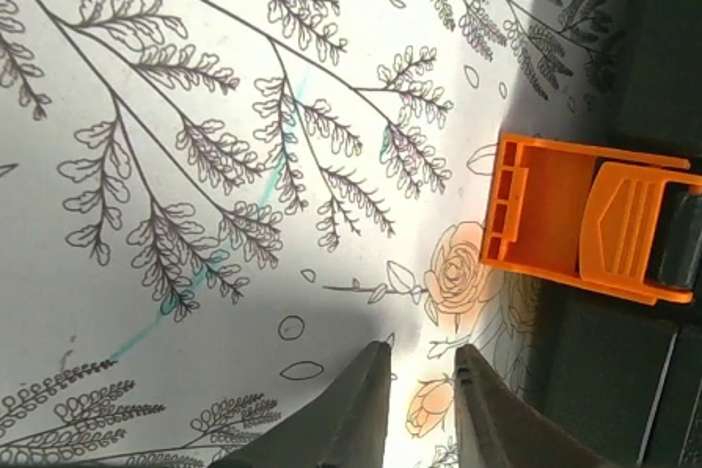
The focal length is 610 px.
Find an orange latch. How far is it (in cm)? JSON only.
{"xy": [566, 225], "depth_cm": 16.5}
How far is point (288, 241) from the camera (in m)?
0.12
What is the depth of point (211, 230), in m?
0.11
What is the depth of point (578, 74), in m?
0.18
